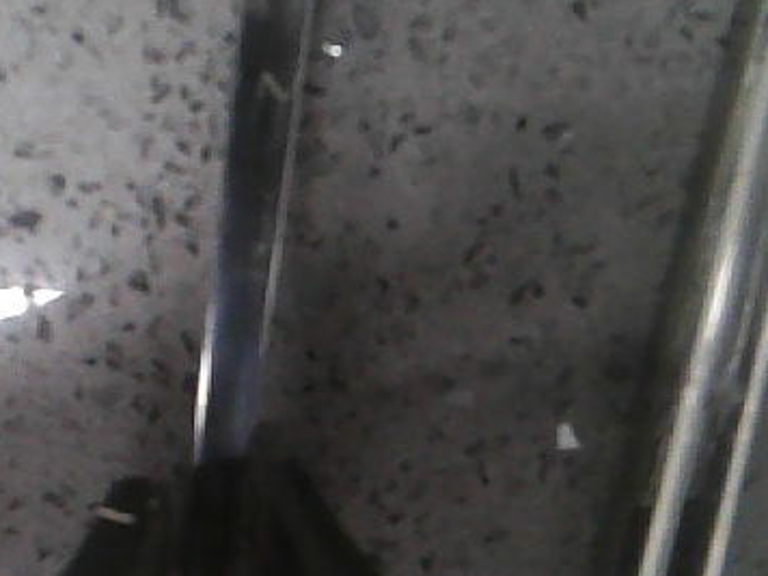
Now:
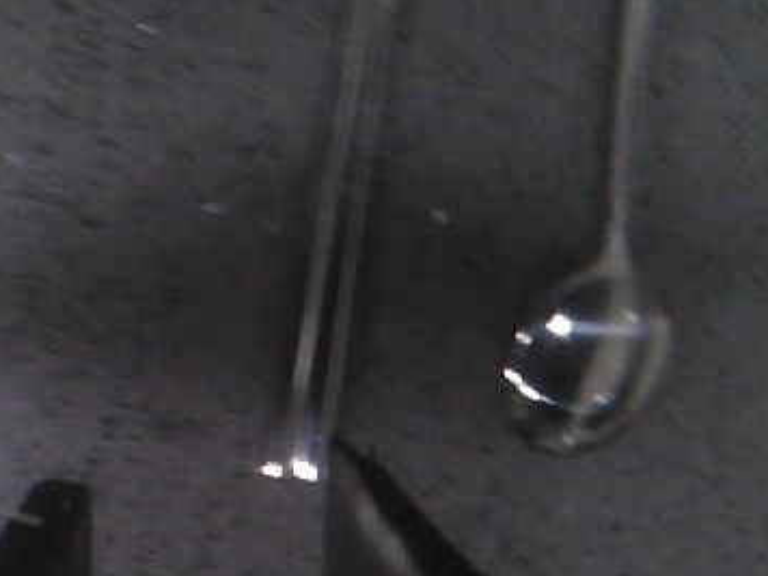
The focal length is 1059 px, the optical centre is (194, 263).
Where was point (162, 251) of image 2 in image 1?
[360, 473]
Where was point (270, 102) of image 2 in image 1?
[591, 203]
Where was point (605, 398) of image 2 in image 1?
out of view
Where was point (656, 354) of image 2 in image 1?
out of view
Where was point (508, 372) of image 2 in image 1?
out of view
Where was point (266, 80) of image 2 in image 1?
[586, 160]
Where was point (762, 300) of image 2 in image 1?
out of view
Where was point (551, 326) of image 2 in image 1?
out of view
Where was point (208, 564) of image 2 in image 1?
out of view
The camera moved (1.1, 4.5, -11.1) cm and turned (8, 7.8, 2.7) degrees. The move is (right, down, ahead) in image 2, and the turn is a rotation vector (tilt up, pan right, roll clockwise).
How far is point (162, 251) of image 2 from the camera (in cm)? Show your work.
Same point in image 1: (360, 473)
Lens distortion: small
Without the rotation = (360, 473) rotated by (-8, -7.8, -2.7) degrees = (231, 623)
Shift in y = 623 − 251 = 372 px
Pixels from centre = 623 − 263 = 360 px
Depth = (focal length × move down − pixels from centre × move ahead) ÷ shift = (1059 × 4.5 − 360 × (-11.1)) ÷ 372 = (4765.5 − (-3996)) ÷ 372 = 8761.5 ÷ 372 = 23.6 cm
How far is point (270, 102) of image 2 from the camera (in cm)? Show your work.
Same point in image 1: (591, 203)
Lens distortion: small
Without the rotation = (591, 203) rotated by (-8, -7.8, -2.7) degrees = (434, 336)
Shift in y = 336 − 102 = 234 px
Pixels from centre = 336 − 263 = 73 px
Depth = (focal length × move down − pixels from centre × move ahead) ÷ shift = (1059 × 4.5 − 73 × (-11.1)) ÷ 234 = (4765.5 − (-810.3)) ÷ 234 = 5575.8 ÷ 234 = 23.8 cm
